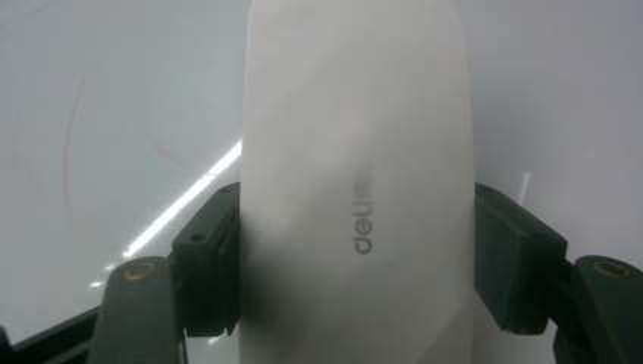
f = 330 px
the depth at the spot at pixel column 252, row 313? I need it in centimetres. 8.4 cm.
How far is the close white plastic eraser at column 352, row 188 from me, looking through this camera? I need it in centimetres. 8.5 cm.
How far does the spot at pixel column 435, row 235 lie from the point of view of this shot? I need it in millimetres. 85 mm.
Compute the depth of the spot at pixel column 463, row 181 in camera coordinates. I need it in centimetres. 8.6 cm.
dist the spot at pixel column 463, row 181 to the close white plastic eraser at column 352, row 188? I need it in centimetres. 2.9 cm.
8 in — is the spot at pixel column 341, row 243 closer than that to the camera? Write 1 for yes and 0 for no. 1
